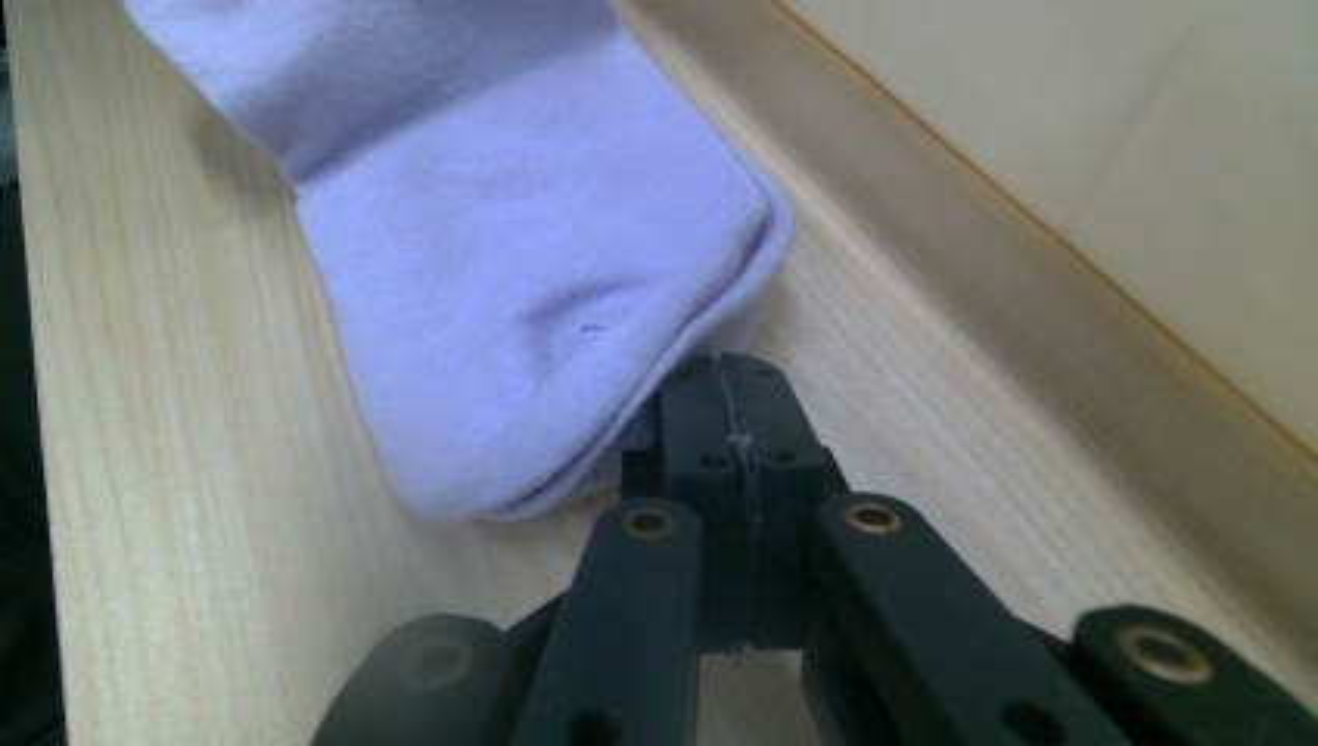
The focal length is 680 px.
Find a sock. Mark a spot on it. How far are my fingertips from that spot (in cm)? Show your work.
Where the fingertips would meet: pixel (711, 411), depth: about 11.2 cm
Sock: pixel (545, 228), depth: about 12.3 cm
Ahead = object depth - fingertip depth = 12.3 - 11.2 = 1.1 cm
Right of the fingertips: about -2.9 cm
Down from the fingertips: about -3.3 cm
Total distance = sqrt(ahead^2 + right^2 + down^2) = sqrt(1.1^2 + (-2.9)^2 + (-3.3)^2) = 4.5 cm
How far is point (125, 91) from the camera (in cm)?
17.7
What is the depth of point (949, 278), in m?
0.125
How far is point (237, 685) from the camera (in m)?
0.103
